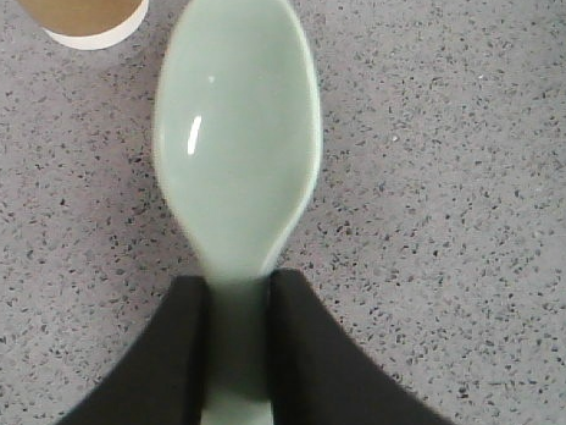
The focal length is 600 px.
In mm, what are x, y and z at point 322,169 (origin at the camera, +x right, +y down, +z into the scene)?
(18, -19, 275)

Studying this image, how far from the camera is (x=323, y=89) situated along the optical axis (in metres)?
0.285

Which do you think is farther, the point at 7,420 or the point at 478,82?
the point at 478,82

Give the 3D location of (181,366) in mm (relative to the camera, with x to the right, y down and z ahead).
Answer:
(-14, 21, 84)

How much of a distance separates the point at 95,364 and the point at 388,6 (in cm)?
21.4

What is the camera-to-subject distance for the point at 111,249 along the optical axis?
0.859 feet

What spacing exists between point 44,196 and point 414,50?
186mm

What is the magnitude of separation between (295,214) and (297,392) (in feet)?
0.135

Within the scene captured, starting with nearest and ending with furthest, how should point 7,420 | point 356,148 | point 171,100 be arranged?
1. point 171,100
2. point 7,420
3. point 356,148

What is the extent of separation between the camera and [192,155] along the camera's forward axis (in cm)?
12.5

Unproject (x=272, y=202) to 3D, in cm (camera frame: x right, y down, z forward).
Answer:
(-0.2, -0.2, 12.2)

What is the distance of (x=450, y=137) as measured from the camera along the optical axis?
281 millimetres

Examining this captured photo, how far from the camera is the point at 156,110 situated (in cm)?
13.0

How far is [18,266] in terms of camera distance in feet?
0.848

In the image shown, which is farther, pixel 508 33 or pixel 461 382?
pixel 508 33

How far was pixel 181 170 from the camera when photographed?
0.124 metres

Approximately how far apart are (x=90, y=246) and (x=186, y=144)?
15.3 centimetres

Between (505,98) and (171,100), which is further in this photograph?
(505,98)

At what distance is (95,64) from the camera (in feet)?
0.935

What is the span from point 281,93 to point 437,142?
0.170 meters

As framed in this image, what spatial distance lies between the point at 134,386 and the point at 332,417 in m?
0.026

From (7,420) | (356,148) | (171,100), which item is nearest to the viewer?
(171,100)

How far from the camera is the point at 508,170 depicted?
0.279 metres
